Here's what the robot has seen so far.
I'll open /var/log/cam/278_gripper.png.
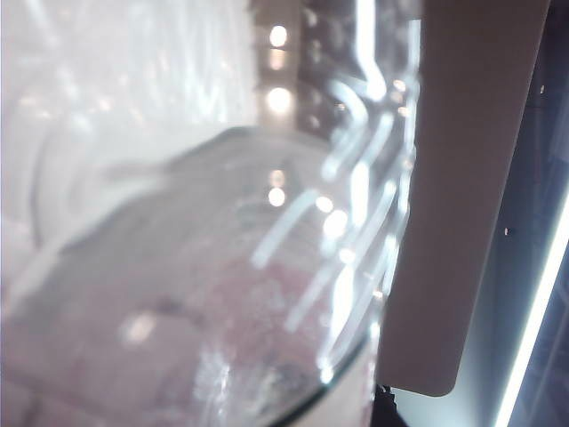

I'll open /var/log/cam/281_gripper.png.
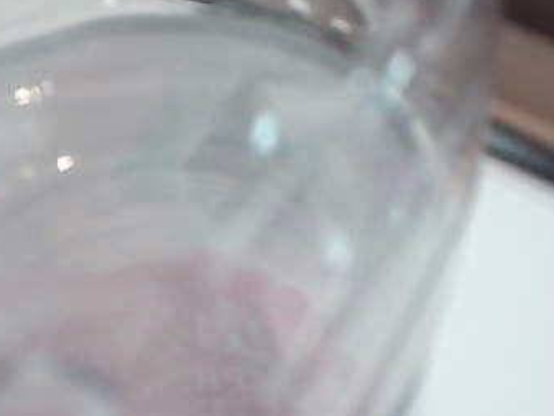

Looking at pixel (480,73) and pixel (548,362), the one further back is pixel (480,73).
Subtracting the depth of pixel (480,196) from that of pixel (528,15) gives 3.9 inches.
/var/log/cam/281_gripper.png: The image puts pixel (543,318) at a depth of 15.5 inches.
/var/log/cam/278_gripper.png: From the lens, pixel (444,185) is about 21.2 inches away.
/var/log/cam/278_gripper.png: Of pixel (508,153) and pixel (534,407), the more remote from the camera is pixel (534,407).
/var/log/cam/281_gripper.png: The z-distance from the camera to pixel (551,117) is 22.1 inches.
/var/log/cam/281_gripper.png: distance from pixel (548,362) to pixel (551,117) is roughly 9.8 inches
